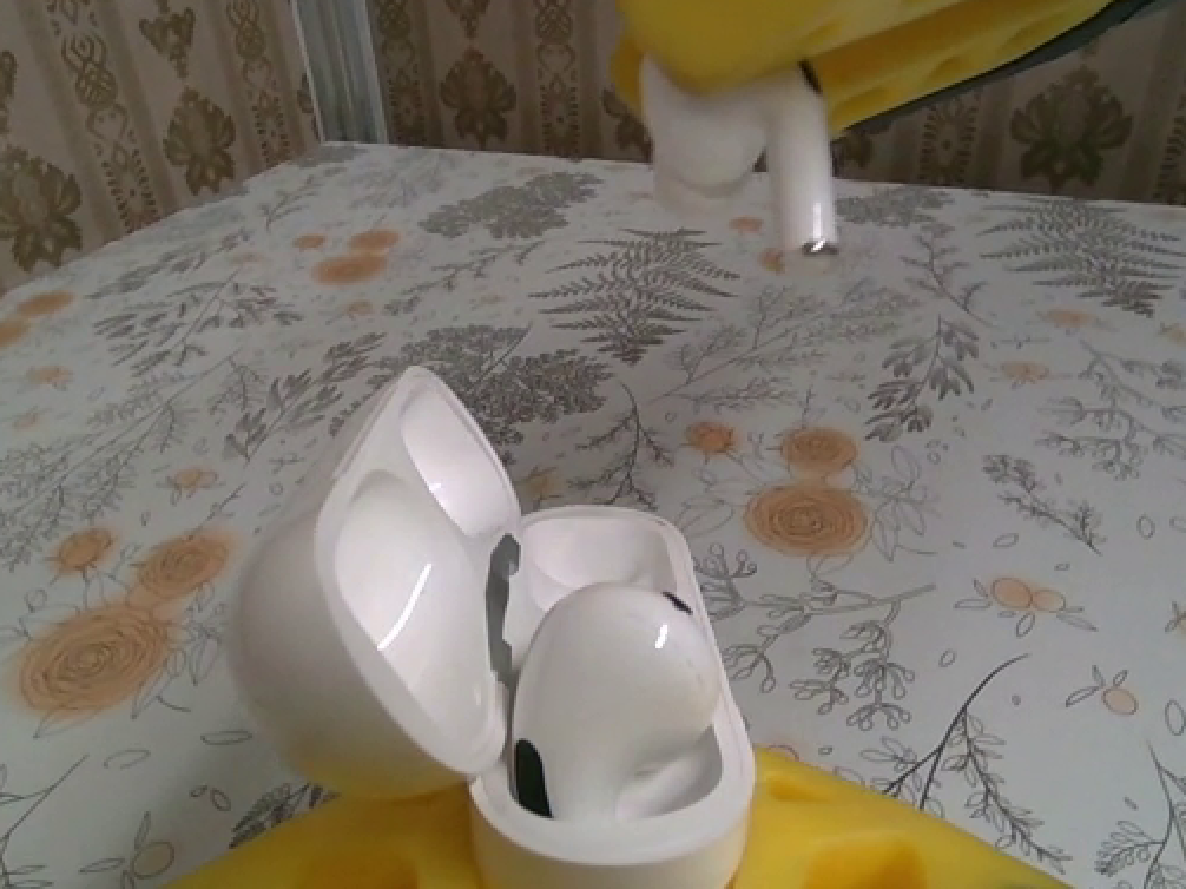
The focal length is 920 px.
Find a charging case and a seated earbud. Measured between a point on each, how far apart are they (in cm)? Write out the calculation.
Charging case: at (366, 654), depth ≈ 5.6 cm
Seated earbud: at (616, 694), depth ≈ 6.5 cm
Gap in the image plane ≈ 1.6 cm
Depth gap = 6.5 - 5.6 = 0.9 cm
Total distance = sqrt(gap in the image plane^2 + depth gap^2) = sqrt(1.6^2 + 0.9^2) = 1.8 cm
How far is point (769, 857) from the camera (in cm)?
6.6
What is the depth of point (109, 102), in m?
0.578
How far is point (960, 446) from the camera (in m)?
0.329
